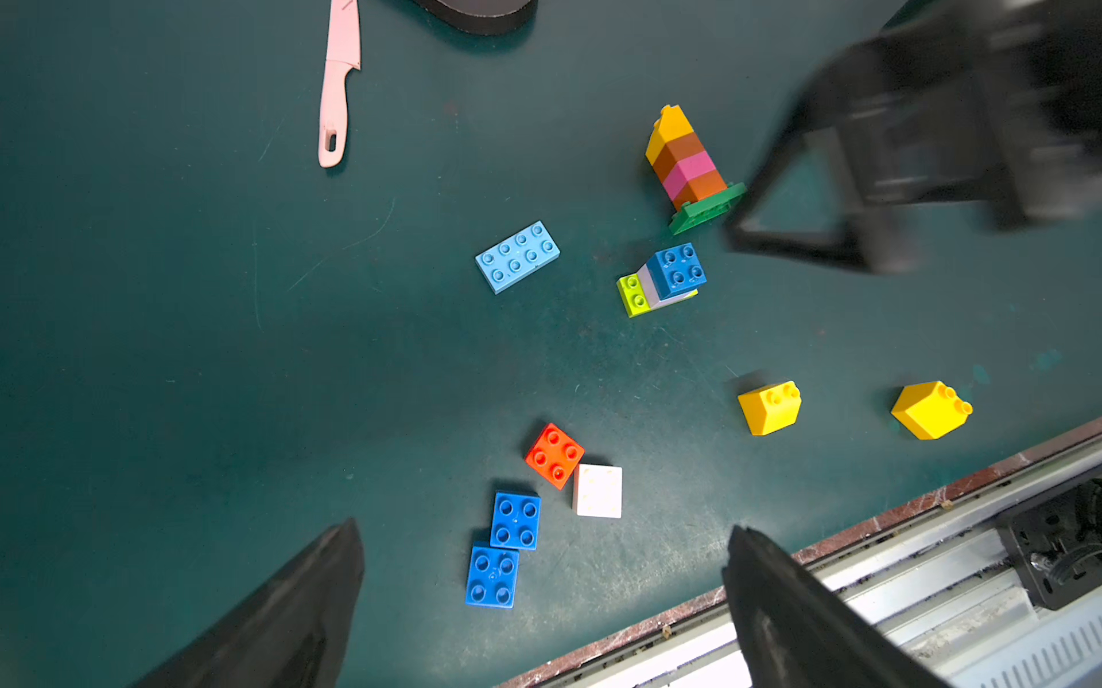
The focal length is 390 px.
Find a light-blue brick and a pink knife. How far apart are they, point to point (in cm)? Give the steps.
Light-blue brick: pixel (526, 251), depth ≈ 31.2 cm
Pink knife: pixel (342, 53), depth ≈ 33.9 cm
Gap across the image ≈ 23.5 cm
Depth gap = 33.9 − 31.2 = 2.7 cm
Distance = √(gap across the image² + depth gap²) = √(23.5² + 2.7²) = 23.7 cm
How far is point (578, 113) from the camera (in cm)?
35.8
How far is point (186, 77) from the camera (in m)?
0.32
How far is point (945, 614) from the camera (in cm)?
29.6
